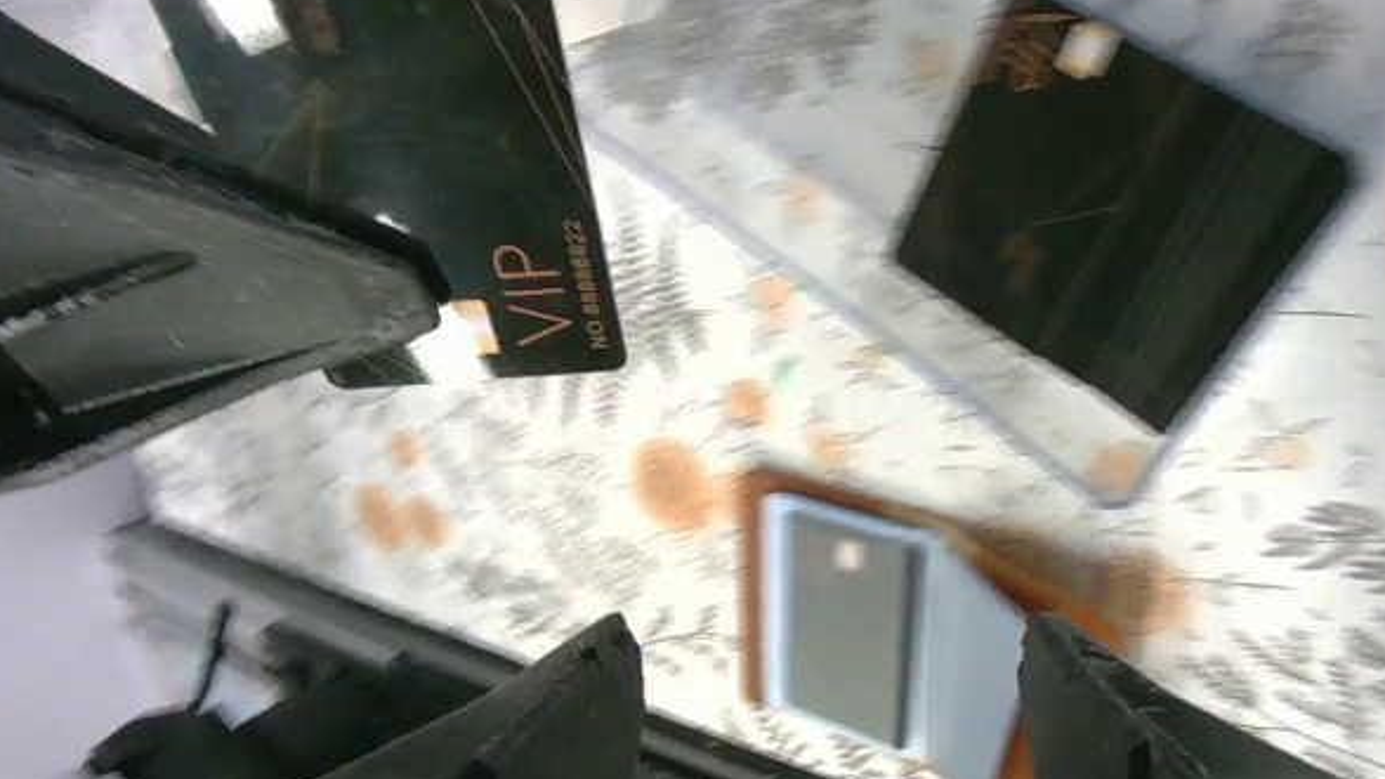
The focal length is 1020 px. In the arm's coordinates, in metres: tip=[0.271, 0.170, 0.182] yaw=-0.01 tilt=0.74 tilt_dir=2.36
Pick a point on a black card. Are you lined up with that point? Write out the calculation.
Black card: pixel (1128, 201)
Going straight down, the gripper lands at: (1162, 380)
Error right in the image ≈ -0.012 m
Error up in the image ≈ 0.046 m
Image right, in the arm's axes = (cos(yaw), sin(yaw)) = (cos(-0.01), sin(-0.01)) = (1.000, -0.010)
Image up, in the arm's axes = (-sin(yaw), cos(yaw)) = (0.010, 1.000)
Move = error right * image right + error up * image up = -0.012 * (1.000, -0.010) + 0.046 * (0.010, 1.000) = (-0.012, 0.046) m
New position = tip + move = (0.271, 0.170) + (-0.012, 0.046) = (0.259, 0.216) m
Distance to move = sqrt((-0.012)^2 + 0.046^2) = 0.048 m
Lined up (within 0.02 m)? 0.048 >= 0.02, so no
